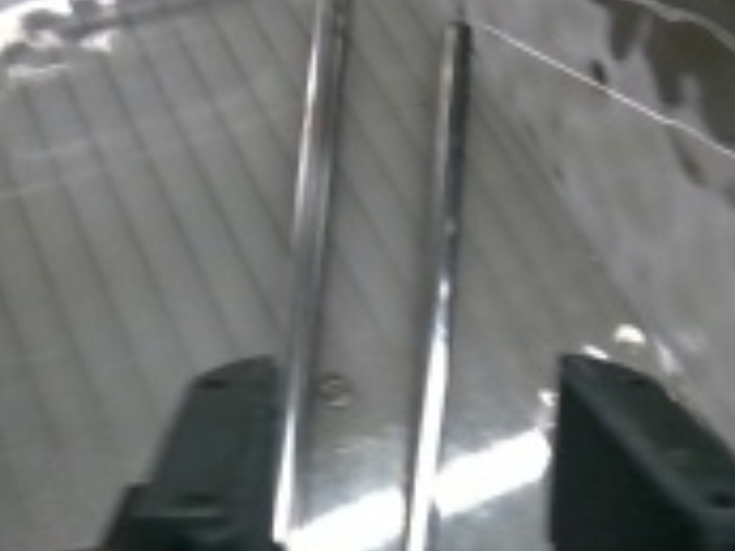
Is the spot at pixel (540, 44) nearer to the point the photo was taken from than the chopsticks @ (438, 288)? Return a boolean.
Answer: False
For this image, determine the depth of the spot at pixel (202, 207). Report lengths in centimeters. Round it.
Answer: 22 centimeters
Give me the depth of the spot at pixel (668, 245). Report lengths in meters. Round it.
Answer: 0.23 meters
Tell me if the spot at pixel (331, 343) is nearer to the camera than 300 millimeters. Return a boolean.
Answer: True
